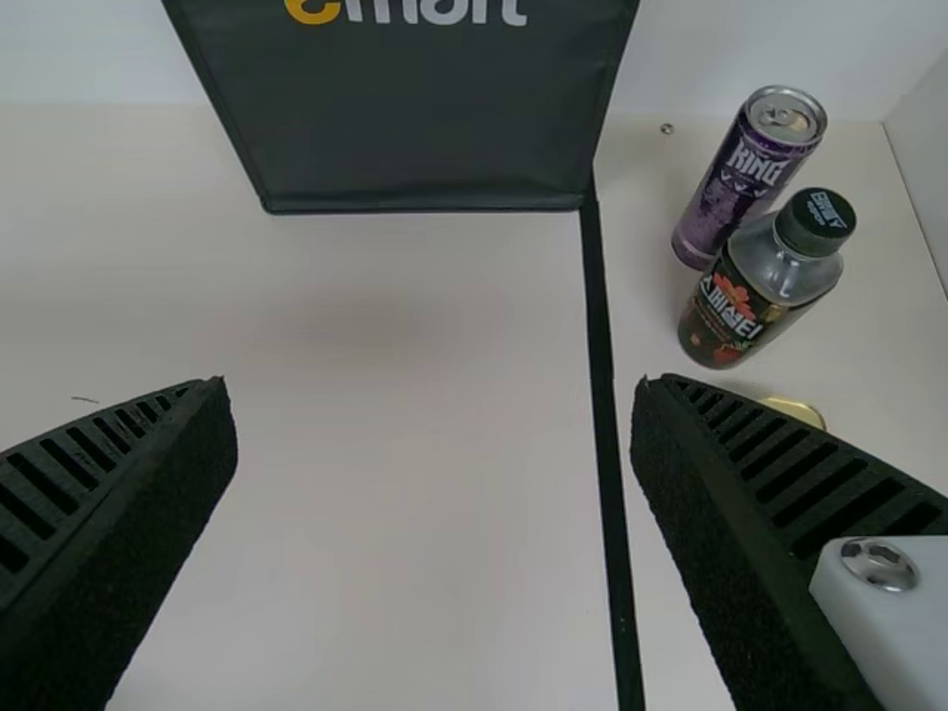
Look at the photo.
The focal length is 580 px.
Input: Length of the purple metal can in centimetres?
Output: 15.4 cm.
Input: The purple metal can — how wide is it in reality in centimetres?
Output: 5.3 cm.
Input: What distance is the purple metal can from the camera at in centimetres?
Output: 38.5 cm.
